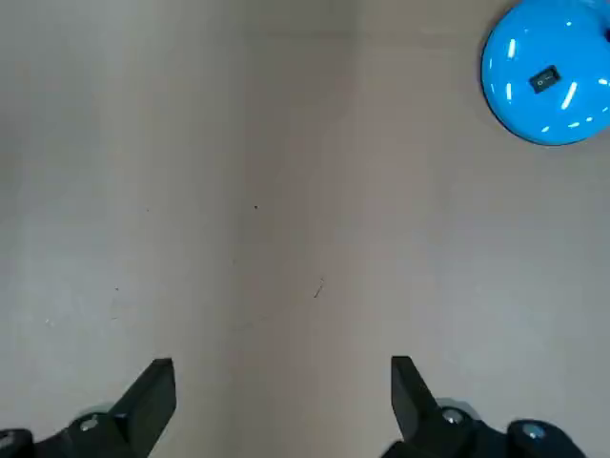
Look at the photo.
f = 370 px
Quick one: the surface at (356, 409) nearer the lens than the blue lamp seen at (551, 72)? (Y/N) N.
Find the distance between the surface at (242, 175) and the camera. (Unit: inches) Somewhere near 13.6 inches.
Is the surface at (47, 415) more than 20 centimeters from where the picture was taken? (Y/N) Y.
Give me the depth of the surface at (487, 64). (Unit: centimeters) Roughly 32.8 centimeters.
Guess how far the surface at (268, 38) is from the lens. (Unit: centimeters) Roughly 34.0 centimeters from the viewpoint.
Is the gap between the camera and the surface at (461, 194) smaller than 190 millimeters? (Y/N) N.
